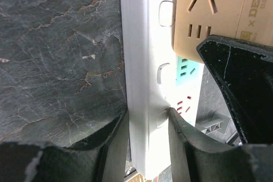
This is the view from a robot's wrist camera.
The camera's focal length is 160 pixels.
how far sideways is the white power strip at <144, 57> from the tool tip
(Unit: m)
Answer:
To line the gripper up with the white power strip at <144, 57>, it needs to move 0.002 metres to the left.
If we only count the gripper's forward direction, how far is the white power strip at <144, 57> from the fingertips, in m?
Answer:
In the gripper's forward direction, the gap from the tips to the white power strip at <144, 57> measures 0.008 metres.
